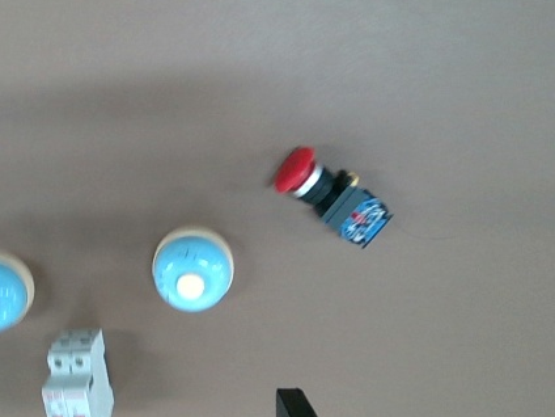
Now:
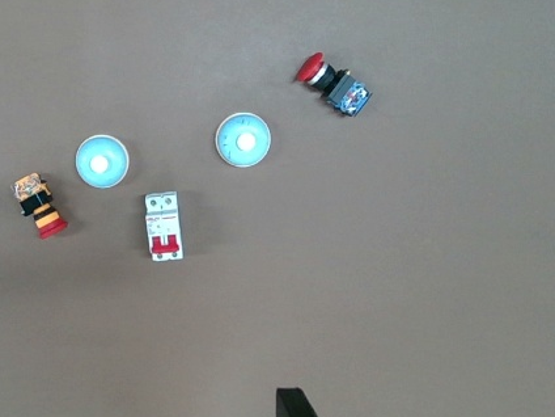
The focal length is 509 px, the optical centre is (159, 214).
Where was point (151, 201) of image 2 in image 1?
[55, 360]
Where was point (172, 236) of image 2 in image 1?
out of view
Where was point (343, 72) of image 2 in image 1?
[347, 179]
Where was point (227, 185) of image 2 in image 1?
[173, 325]
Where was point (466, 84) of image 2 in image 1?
[550, 193]
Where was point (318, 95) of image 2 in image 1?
[308, 207]
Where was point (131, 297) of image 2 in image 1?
out of view
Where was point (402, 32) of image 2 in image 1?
[448, 111]
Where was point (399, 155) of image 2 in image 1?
[434, 293]
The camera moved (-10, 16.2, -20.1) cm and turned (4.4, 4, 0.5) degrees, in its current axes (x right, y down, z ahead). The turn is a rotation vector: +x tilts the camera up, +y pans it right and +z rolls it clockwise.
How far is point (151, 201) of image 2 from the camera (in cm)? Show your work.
Match in image 1: (55, 360)
Lens distortion: small
Corrected for the turn = (55, 360) rotated by (-4.4, -4, -0.5) degrees = (16, 407)
Shift in y = 407 - 201 = 206 px
Pixels from centre = 407 - 214 = 193 px
Depth = (focal length * move down - pixels from centre * move ahead) / shift = (509 * 16.2 - 193 * (-20.1)) / 206 = (8245.8 - (-3879.3)) / 206 = 12125.1 / 206 = 58.9 cm
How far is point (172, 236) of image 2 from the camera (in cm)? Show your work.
Match in image 1: out of view, so can't triangulate
Depth ≈ 57.0 cm
